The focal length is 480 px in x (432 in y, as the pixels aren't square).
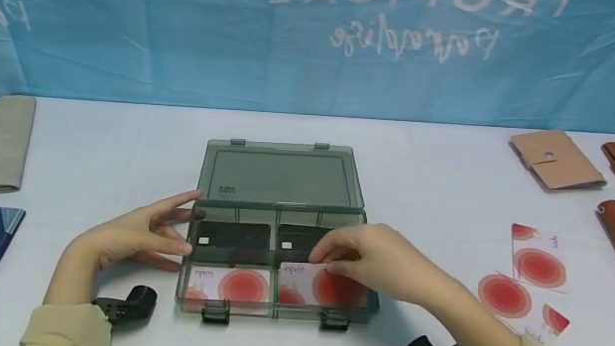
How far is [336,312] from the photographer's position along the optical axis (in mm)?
488

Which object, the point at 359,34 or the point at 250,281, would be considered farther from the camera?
the point at 359,34

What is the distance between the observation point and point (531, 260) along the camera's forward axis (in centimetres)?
58.6

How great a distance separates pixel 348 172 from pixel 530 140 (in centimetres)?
27.4

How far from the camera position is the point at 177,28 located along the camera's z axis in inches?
24.14

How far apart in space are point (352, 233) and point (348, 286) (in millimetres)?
74

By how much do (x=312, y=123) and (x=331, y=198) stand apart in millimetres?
173

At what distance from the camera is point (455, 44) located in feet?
2.126

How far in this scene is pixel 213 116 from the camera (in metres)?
0.710

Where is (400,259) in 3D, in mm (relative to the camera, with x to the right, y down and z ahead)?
(75, 79, 419)

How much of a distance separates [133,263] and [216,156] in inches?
7.33

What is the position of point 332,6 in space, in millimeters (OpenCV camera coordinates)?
(32, -237, 604)

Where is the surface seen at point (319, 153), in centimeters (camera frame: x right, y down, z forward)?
(1.5, -3.1, 66.3)

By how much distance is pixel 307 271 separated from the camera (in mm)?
488

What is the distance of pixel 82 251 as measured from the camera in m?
0.440

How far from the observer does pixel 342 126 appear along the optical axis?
2.366 feet

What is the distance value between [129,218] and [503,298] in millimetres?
403

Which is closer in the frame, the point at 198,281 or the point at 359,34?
the point at 198,281

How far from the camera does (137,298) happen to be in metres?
0.467

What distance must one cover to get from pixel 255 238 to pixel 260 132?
0.193 meters
